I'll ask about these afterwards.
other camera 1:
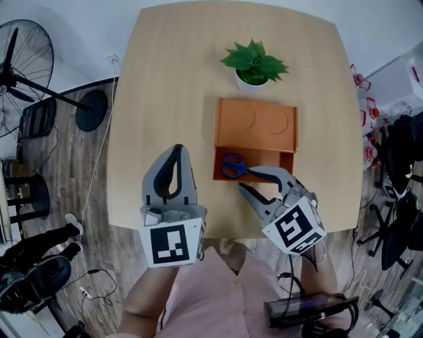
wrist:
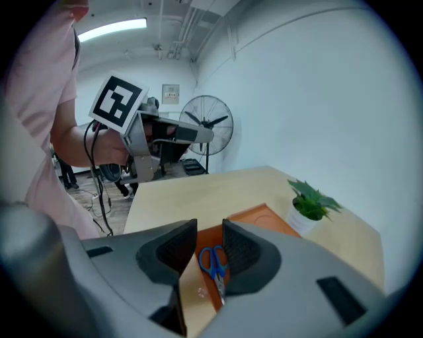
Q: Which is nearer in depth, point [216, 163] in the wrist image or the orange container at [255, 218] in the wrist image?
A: The orange container at [255, 218] in the wrist image
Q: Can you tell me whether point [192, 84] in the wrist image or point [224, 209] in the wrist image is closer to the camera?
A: Point [224, 209] in the wrist image
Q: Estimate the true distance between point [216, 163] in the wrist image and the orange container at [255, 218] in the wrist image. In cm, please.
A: About 154.2 centimeters
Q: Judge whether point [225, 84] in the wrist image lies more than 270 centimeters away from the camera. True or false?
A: False
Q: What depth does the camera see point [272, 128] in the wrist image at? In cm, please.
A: About 73.9 centimeters
